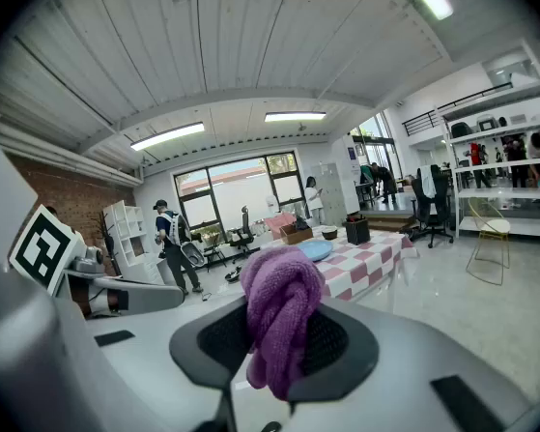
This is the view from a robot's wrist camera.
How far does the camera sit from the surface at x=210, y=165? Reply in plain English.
I'd estimate 3.84 m.

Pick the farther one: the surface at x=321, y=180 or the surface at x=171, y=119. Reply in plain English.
It's the surface at x=321, y=180.

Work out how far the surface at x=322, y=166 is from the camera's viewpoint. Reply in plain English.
3.73 m, roughly.

